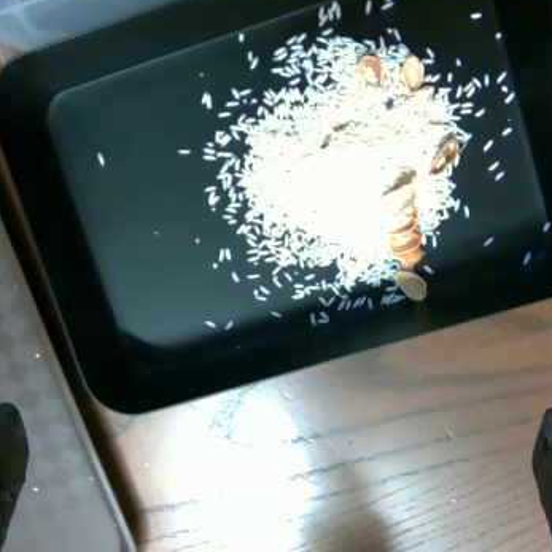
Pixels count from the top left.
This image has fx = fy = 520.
Sideways, where's the black tray @ (42, 107) compared to the fingertips? I need it in inches.

5 inches left.

Tell me whether the jaws would still fall short of the black tray @ (42, 107) once pushed 4 inches along their axis. Write 1 for yes and 0 for no.

1

Q: Based on the wrist camera image, which vertical direction must the end effector shift to point directly at the black tray @ (42, 107)?

Up.

